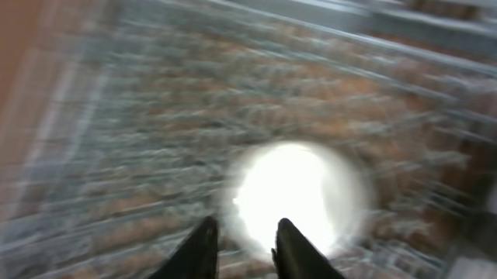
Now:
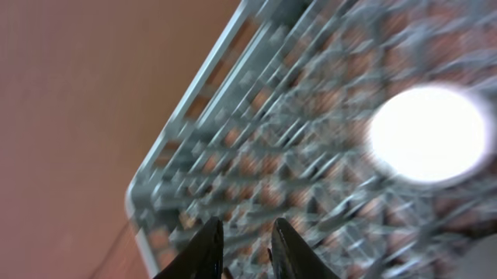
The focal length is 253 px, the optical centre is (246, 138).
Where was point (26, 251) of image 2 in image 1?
out of view
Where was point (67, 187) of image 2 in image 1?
out of view
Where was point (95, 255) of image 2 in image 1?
out of view
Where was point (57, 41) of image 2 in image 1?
out of view
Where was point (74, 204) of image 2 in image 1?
out of view
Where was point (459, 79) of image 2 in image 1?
[239, 72]
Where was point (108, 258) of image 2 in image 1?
out of view
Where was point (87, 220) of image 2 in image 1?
out of view
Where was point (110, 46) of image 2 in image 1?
out of view
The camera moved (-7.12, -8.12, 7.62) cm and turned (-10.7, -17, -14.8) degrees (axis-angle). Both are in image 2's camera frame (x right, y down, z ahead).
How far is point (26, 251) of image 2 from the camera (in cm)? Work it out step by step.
Match in image 1: out of view, so can't triangulate
Depth ~ 44.8 cm
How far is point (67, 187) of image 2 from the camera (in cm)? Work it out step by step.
Match in image 1: out of view, so can't triangulate
Depth ~ 40.2 cm
